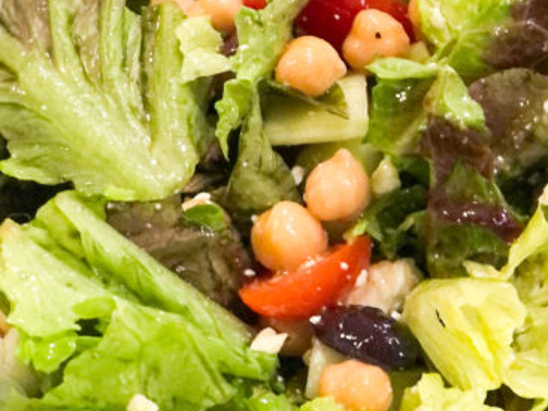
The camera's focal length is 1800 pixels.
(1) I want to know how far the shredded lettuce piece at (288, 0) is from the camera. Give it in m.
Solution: 0.280m
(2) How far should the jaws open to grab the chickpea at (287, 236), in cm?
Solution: 1.0cm
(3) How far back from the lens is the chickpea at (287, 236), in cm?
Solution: 26.6cm
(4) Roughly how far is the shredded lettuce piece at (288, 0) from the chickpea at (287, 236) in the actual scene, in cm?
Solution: 3.8cm
